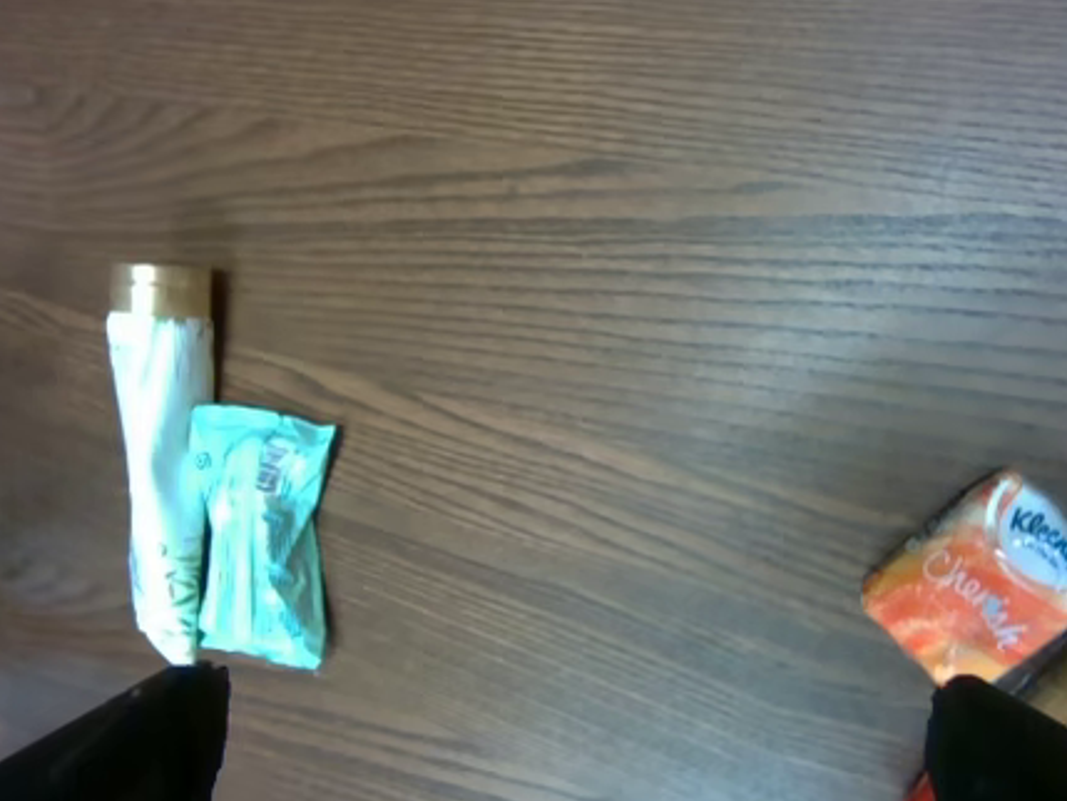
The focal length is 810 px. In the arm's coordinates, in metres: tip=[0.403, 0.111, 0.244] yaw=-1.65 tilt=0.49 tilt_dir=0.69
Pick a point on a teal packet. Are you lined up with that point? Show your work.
Teal packet: pixel (262, 453)
Going straight down, the gripper lands at: (791, 456)
Gap right in the picture ≈ -0.251 m
Gap up in the picture ≈ -0.010 m
Picture right, in the arm's axes = (cos(yaw), sin(yaw)) = (cos(-1.65), sin(-1.65)) = (-0.079, -0.997)
Picture up, in the arm's axes = (-sin(yaw), cos(yaw)) = (0.997, -0.079)
Move = gap right × picture right + gap up × picture up = -0.251 × (-0.079, -0.997) + (-0.010) × (0.997, -0.079) = (0.010, 0.251) m
New position = tip + move = (0.403, 0.111) + (0.010, 0.251) = (0.413, 0.362) m
Length of the move = √(0.010² + 0.251²) = 0.251 m
Lined up (within 0.02 m)? 0.251 ≥ 0.02, so no
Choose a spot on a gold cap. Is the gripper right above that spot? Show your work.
Gold cap: pixel (167, 292)
Going straight down, the gripper lands at: (791, 456)
Gap right in the picture ≈ -0.297 m
Gap up in the picture ≈ 0.070 m
Picture right, in the arm's axes = (cos(yaw), sin(yaw)) = (cos(-1.65), sin(-1.65)) = (-0.079, -0.997)
Picture up, in the arm's axes = (-sin(yaw), cos(yaw)) = (0.997, -0.079)
Move = gap right × picture right + gap up × picture up = -0.297 × (-0.079, -0.997) + 0.070 × (0.997, -0.079) = (0.093, 0.291) m
New position = tip + move = (0.403, 0.111) + (0.093, 0.291) = (0.496, 0.402) m
Length of the move = √(0.093² + 0.291²) = 0.305 m
Lined up (within 0.02 m)? 0.305 ≥ 0.02, so no
